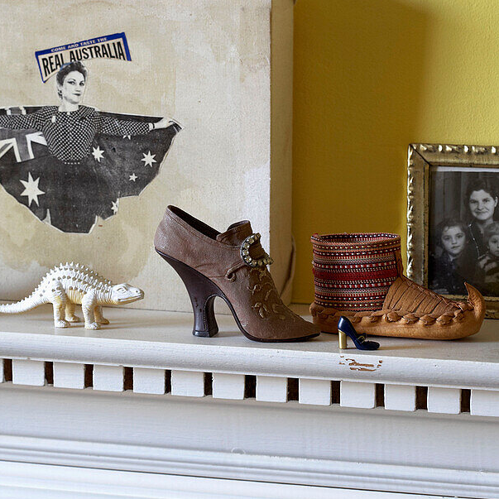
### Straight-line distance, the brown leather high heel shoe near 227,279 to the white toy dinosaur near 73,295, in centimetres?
10.1

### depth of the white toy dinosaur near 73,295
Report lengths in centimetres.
85.3

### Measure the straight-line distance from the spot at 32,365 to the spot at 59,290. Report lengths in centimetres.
5.0

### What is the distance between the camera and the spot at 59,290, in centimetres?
85.4

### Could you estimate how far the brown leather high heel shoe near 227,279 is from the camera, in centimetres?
82.3

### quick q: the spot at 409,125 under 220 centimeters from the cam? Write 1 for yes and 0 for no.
1

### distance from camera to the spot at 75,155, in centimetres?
88.3

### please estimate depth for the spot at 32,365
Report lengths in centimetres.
85.4

